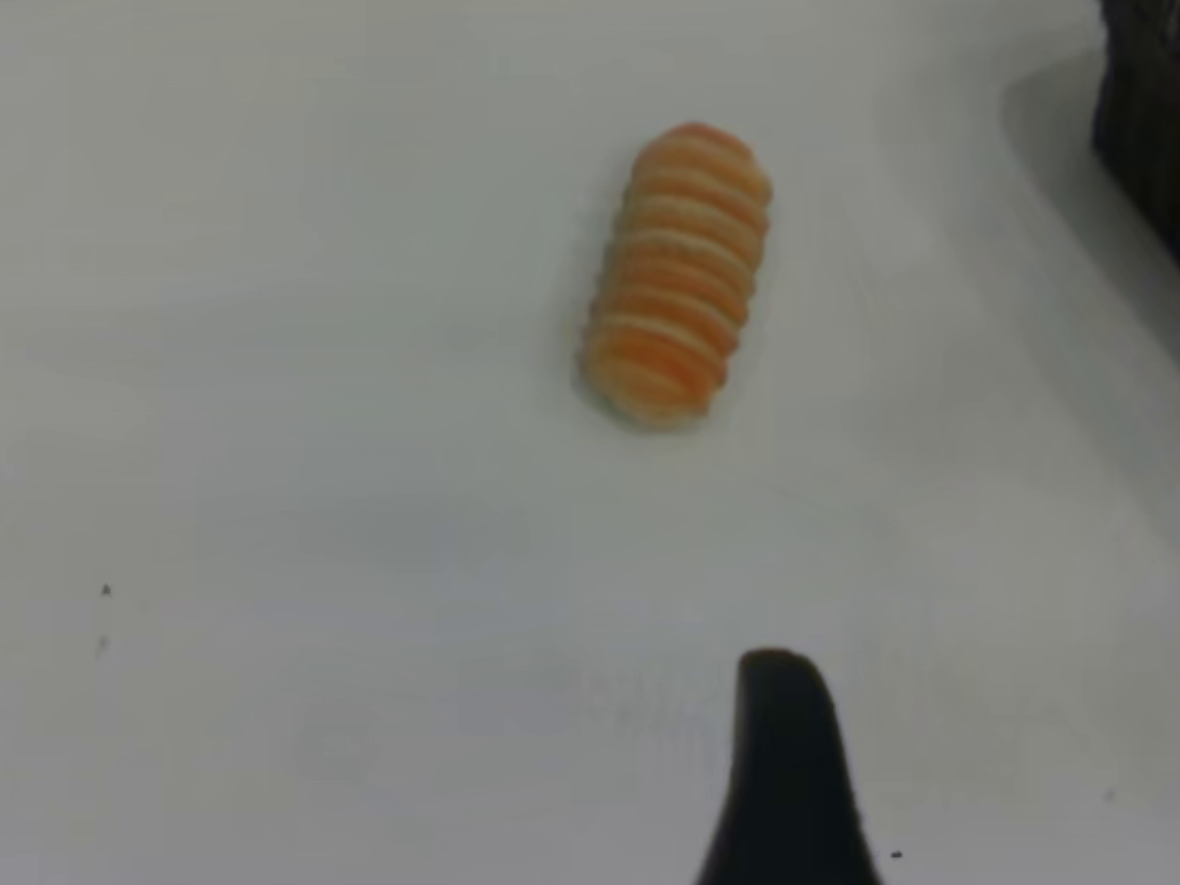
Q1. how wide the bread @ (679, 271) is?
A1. 6.4 cm

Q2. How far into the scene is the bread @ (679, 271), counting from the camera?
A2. 52.7 cm

